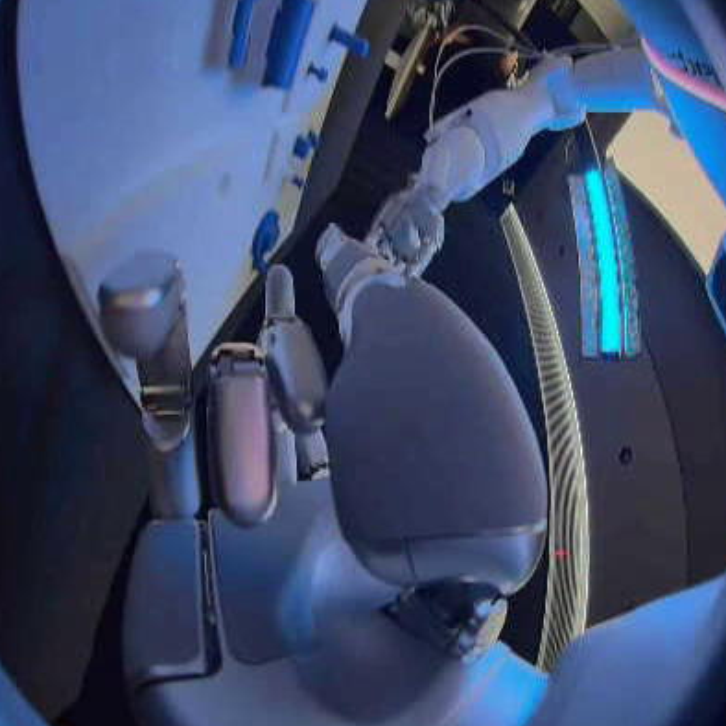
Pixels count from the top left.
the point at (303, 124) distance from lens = 24 centimetres
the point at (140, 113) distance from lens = 6 centimetres
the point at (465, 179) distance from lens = 32 centimetres
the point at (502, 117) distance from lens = 29 centimetres
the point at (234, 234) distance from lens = 23 centimetres
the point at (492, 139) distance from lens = 30 centimetres
